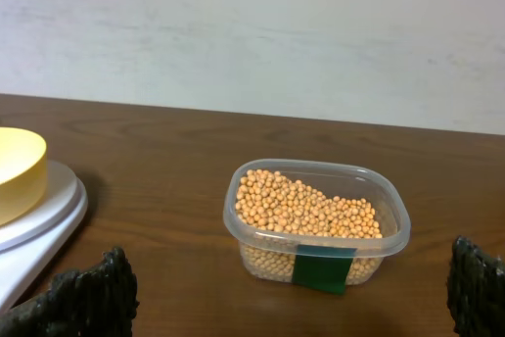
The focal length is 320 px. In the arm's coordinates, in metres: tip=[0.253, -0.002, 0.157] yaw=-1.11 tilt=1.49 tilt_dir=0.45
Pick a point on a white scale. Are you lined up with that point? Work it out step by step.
White scale: at (18, 246)
Where the gripper would land if lowered vertically: below the image
Offset right in the image ≈ -0.218 m
Offset up in the image ≈ 0.135 m
Image right, in the arm's axes = (cos(yaw), sin(yaw)) = (cos(-1.11), sin(-1.11)) = (0.445, -0.896)
Image up, in the arm's axes = (-sin(yaw), cos(yaw)) = (0.896, 0.445)
Move = offset right × image right + offset up × image up = -0.218 × (0.445, -0.896) + 0.135 × (0.896, 0.445) = (0.024, 0.255) m
Goal = tip + move = (0.253, -0.002) + (0.024, 0.255) = (0.277, 0.253) m
Length of the move = √(0.024² + 0.255²) = 0.256 m
Lined up (within 0.02 m)? 0.256 ≥ 0.02, so no
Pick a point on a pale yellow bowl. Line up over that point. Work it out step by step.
Pale yellow bowl: at (9, 148)
Where the gripper would land if lowered vertically: below the image
Offset right in the image ≈ -0.264 m
Offset up in the image ≈ 0.210 m
Image right, in the arm's axes = (cos(yaw), sin(yaw)) = (cos(-1.11), sin(-1.11)) = (0.445, -0.896)
Image up, in the arm's axes = (-sin(yaw), cos(yaw)) = (0.896, 0.445)
Move = offset right × image right + offset up × image up = -0.264 × (0.445, -0.896) + 0.210 × (0.896, 0.445) = (0.071, 0.330) m
Goal = tip + move = (0.253, -0.002) + (0.071, 0.330) = (0.324, 0.328) m
Length of the move = √(0.071² + 0.330²) = 0.338 m
Lined up already (within 0.02 m)? 0.338 ≥ 0.02, so no
